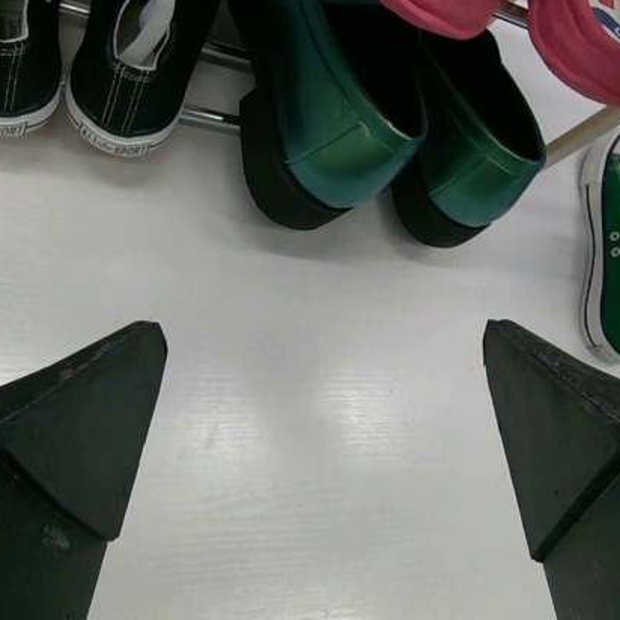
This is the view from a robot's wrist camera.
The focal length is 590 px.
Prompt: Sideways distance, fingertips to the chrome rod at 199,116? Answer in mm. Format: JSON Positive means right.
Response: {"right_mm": -94}

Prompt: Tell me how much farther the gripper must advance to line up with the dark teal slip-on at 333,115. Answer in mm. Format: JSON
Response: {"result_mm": 190}

